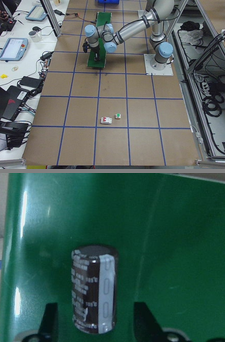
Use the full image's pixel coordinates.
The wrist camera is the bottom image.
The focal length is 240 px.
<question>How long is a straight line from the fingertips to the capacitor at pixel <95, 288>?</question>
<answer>Roughly 1.9 centimetres.</answer>
